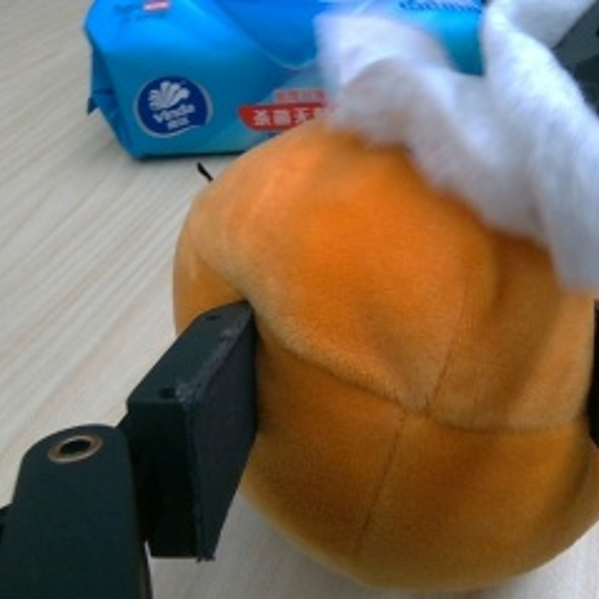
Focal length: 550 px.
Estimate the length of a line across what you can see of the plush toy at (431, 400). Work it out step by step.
True span ≈ 9.0 cm
Edges: (187, 226), (598, 518)
Span in pixels = √((598 − 187)² + (518 − 226)²) = 504 px
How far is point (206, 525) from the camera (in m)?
0.070
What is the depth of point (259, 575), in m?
0.152
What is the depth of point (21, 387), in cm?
19.4
